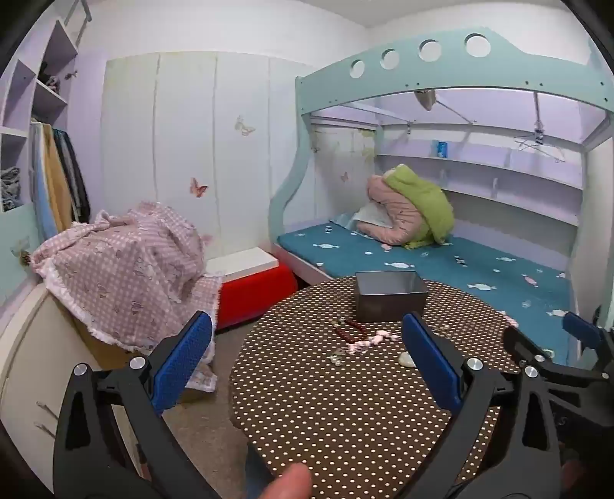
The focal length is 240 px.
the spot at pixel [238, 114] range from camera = 1.35 m.
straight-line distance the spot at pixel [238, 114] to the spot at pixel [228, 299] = 1.19 m.
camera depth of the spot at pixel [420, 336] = 0.09 m.
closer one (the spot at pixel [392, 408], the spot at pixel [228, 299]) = The spot at pixel [392, 408].
